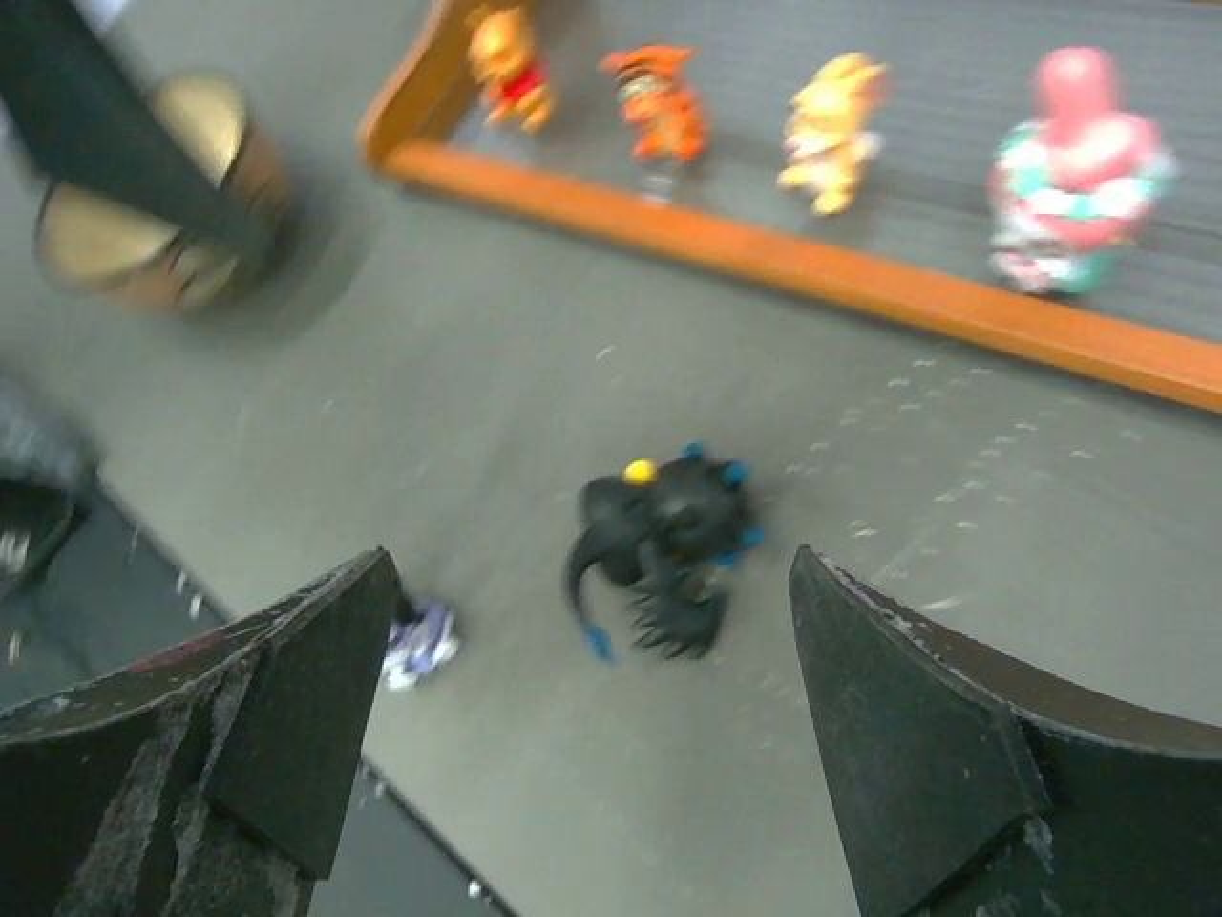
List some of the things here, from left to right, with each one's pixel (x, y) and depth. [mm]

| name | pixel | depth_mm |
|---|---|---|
| wooden tray | [403, 132] | 383 |
| purple white toy figure | [422, 639] | 292 |
| orange tiger figurine | [503, 58] | 333 |
| orange tiger figurine | [667, 115] | 308 |
| black toy figure | [669, 533] | 258 |

